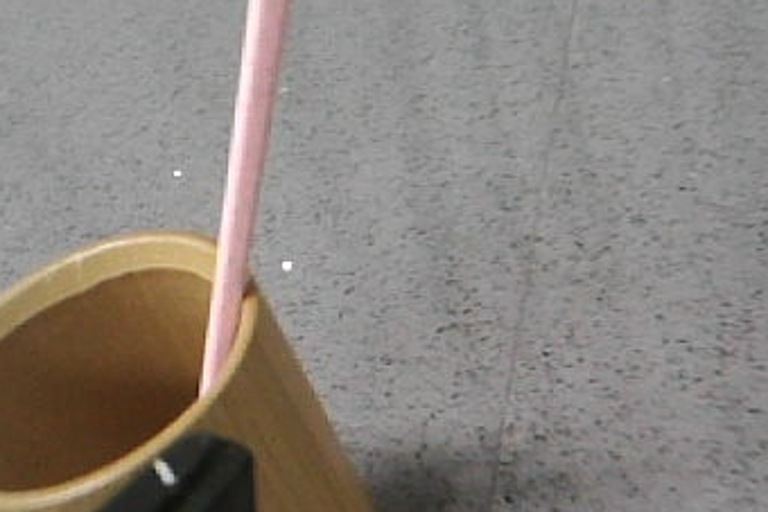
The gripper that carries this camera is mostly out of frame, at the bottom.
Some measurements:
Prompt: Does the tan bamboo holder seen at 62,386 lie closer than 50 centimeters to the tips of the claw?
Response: Yes

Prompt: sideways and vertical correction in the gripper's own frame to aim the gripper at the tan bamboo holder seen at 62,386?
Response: Left 12.1 centimeters, down 7.6 centimeters

